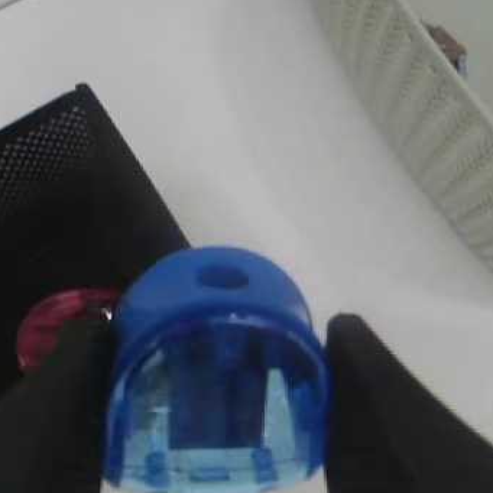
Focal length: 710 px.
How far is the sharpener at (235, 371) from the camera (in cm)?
10.3
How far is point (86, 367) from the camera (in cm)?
9.8
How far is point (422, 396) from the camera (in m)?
0.091
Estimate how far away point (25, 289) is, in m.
0.246
